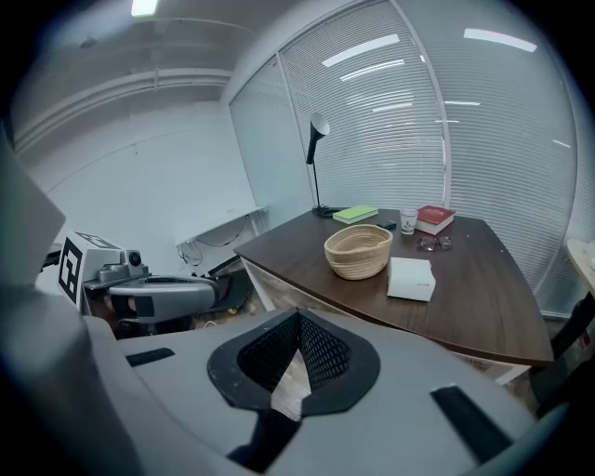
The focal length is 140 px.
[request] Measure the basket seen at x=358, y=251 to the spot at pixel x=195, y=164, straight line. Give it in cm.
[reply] Best guess: 209.4 cm.
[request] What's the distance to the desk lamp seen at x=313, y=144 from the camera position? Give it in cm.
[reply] 79.0 cm.
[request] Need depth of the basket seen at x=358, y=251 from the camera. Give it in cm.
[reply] About 32.3 cm.
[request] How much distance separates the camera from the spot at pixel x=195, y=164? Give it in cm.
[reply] 144.5 cm.
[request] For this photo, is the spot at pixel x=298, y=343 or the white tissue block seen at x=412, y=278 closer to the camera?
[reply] The spot at pixel x=298, y=343 is closest.
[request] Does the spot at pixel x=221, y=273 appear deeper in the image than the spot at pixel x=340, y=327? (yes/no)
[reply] Yes
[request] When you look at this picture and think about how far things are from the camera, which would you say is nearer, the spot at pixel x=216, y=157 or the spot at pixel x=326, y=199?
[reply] the spot at pixel x=326, y=199
